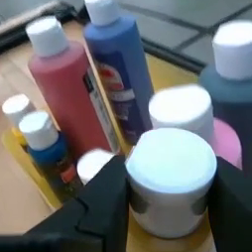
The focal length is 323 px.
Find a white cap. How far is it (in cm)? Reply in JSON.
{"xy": [169, 167], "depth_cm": 9.3}
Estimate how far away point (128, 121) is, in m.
0.333
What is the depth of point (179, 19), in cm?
260.3
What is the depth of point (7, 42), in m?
0.663
